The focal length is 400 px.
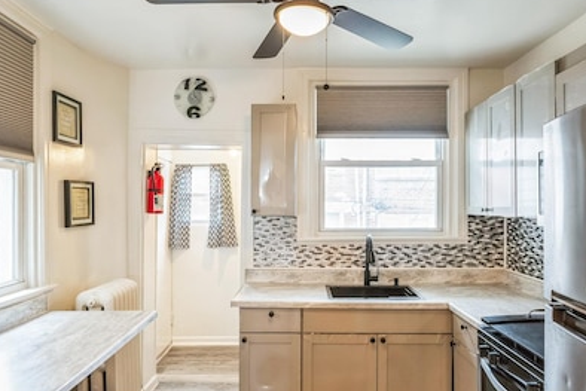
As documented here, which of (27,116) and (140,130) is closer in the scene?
(27,116)

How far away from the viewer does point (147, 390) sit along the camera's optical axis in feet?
10.2

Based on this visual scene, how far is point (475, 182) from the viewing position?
2803 mm

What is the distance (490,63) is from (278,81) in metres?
1.58

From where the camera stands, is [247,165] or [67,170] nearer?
[67,170]

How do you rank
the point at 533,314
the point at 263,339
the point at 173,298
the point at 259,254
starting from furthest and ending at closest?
the point at 173,298 > the point at 259,254 > the point at 263,339 > the point at 533,314

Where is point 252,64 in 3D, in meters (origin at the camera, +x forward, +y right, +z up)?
(3.01, -0.30, 0.98)

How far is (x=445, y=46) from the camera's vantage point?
2612mm

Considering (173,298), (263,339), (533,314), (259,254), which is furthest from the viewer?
(173,298)

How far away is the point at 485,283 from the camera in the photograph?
9.67ft

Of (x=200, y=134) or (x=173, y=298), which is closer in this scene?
(x=200, y=134)

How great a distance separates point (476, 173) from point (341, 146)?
1014 millimetres

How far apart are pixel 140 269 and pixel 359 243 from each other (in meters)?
1.69

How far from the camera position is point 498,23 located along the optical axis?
2.24m

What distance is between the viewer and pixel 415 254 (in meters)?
3.03

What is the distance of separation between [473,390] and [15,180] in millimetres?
2774

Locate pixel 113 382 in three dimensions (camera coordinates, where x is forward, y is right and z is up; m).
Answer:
(2.58, -1.15, -1.21)

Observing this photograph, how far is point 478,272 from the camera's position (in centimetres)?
297

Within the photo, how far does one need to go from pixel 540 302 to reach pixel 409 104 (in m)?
1.63

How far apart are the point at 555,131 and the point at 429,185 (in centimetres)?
199

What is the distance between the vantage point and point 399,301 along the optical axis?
2.45m

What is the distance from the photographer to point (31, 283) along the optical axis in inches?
89.4

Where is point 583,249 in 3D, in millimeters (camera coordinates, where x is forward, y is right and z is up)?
(1017, 761, -140)
